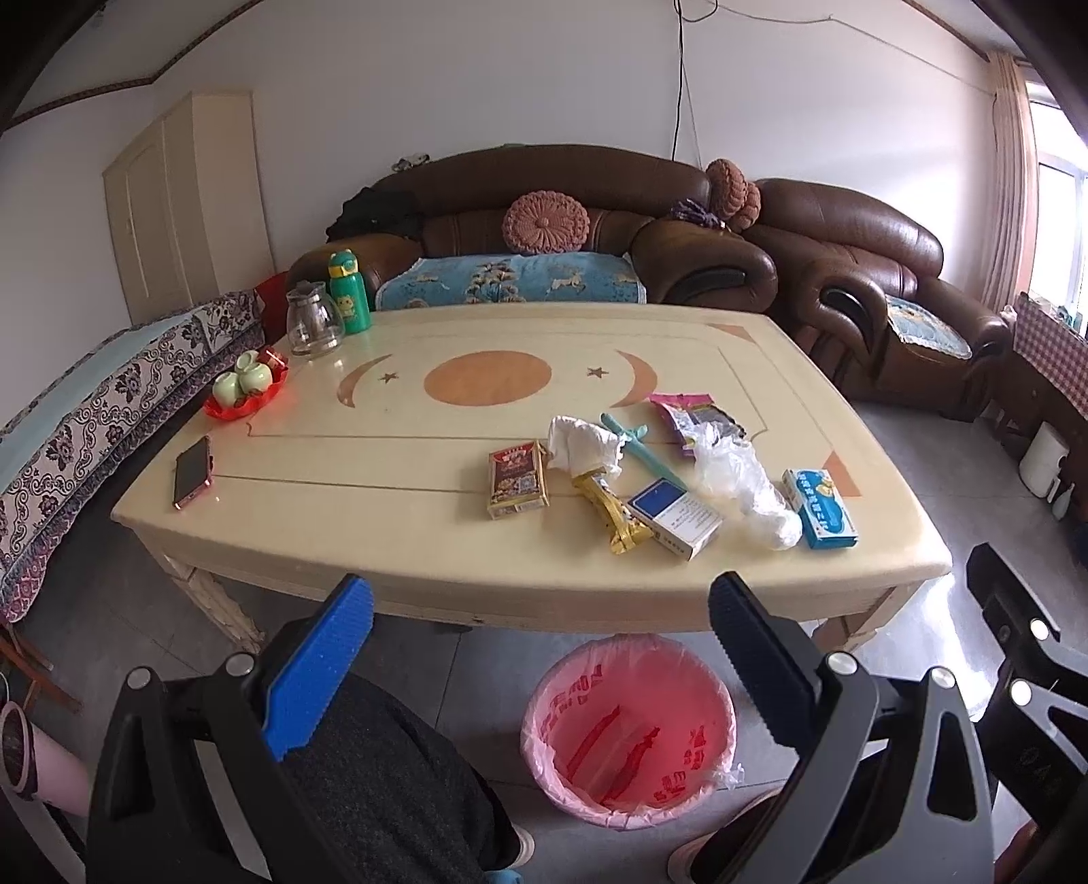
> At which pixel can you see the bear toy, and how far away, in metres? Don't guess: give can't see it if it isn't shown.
can't see it
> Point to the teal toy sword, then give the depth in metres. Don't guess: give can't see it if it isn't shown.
[643, 449], 0.487 m
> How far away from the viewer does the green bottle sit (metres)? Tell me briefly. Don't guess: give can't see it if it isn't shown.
From the lens, the green bottle is about 0.831 m away.
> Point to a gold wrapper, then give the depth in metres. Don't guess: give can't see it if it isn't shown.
[613, 514], 0.384 m
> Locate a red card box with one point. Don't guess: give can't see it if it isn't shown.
[517, 478]
